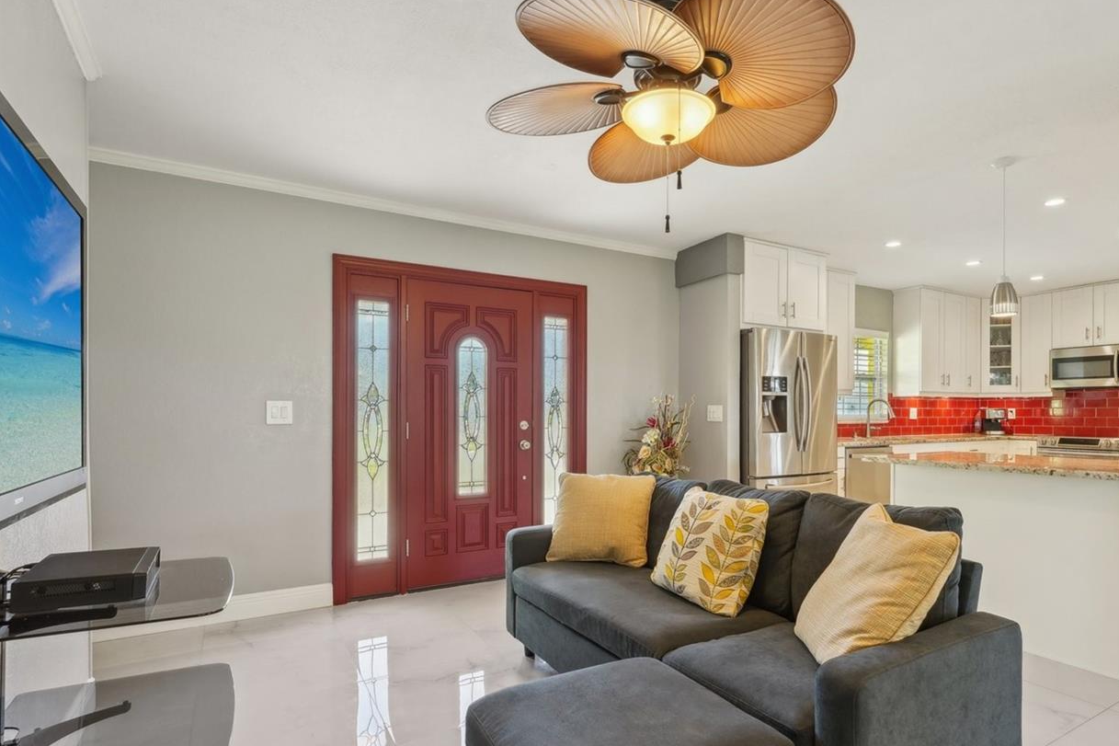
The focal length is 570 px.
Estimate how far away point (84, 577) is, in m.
1.368
